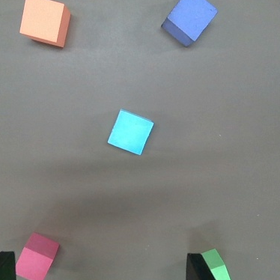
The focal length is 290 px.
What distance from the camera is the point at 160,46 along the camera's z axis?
530mm

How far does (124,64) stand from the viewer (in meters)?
0.53

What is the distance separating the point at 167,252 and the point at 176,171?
0.17 meters

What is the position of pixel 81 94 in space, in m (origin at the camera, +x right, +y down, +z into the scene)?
(-0.109, -0.085, 0.531)

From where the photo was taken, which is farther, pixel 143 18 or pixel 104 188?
pixel 104 188

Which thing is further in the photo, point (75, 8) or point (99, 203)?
point (99, 203)

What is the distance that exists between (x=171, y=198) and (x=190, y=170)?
0.07 metres

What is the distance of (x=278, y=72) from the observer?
55.5 centimetres

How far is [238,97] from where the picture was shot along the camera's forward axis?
1.825 feet

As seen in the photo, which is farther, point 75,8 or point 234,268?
point 234,268

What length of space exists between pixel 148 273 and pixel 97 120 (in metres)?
0.34

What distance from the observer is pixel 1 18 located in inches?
19.65

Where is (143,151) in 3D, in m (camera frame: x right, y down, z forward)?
(0.005, 0.022, 0.558)

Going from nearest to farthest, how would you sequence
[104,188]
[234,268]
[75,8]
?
1. [75,8]
2. [104,188]
3. [234,268]

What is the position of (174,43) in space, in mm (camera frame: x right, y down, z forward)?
(61, -174, 531)

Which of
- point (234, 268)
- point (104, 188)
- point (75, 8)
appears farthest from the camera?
point (234, 268)

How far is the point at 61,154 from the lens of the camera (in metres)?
0.55

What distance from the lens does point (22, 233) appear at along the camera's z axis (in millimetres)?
566

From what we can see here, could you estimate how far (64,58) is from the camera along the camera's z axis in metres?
0.52

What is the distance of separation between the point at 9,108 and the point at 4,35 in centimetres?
12.8

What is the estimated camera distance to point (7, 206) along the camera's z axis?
0.56 m

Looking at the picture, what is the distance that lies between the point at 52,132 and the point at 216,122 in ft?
1.02

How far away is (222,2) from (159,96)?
7.68 inches
